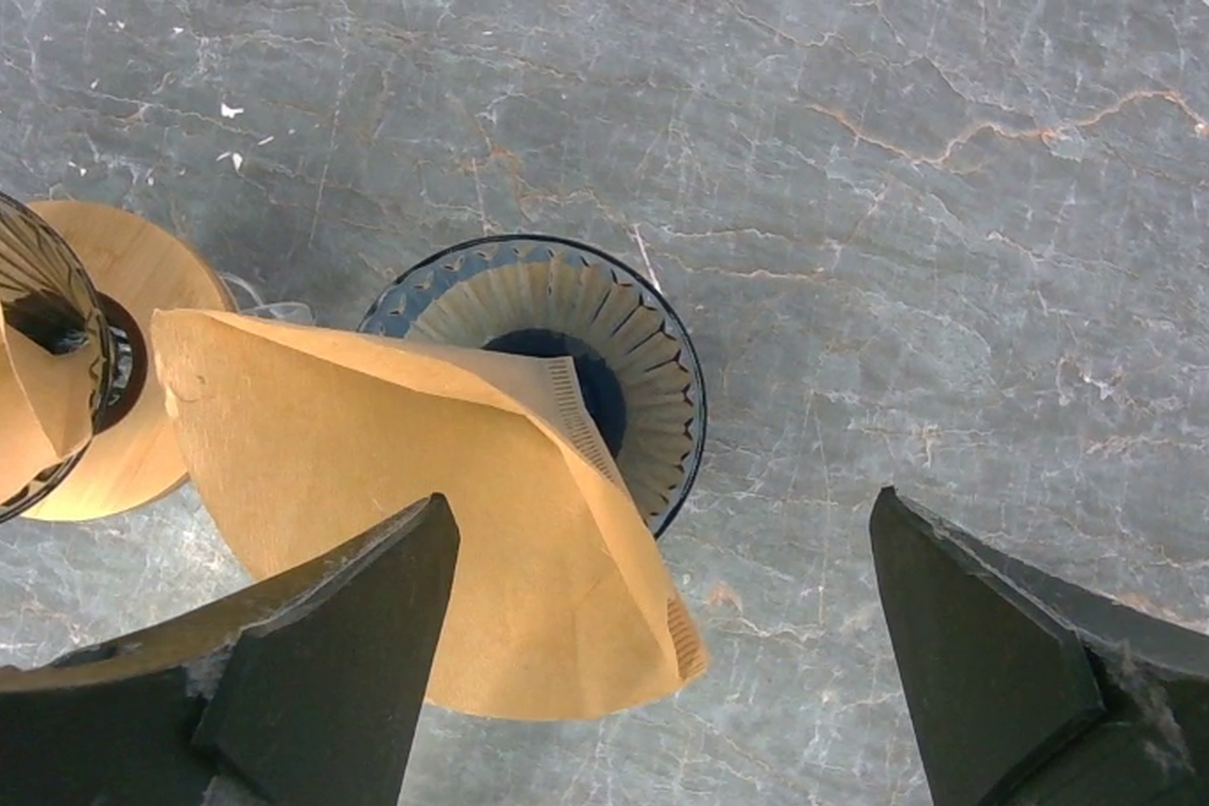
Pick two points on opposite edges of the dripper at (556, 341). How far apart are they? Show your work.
Actual span ≈ 8.7 cm
Edges: (433, 255), (705, 445)
Apparent span = √((705 − 433)² + (445 − 255)²) = 332 px
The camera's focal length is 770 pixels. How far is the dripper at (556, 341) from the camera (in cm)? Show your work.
Depth = focal length × actual span / apparent span = 770 × 8.7 / 332 = 20.2 cm
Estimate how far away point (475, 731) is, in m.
0.391
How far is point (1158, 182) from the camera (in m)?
0.434
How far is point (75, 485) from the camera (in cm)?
28.1
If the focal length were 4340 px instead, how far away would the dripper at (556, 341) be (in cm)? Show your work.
Depth = focal length × actual span / apparent span = 4340 × 8.7 / 332 = 113.7 cm
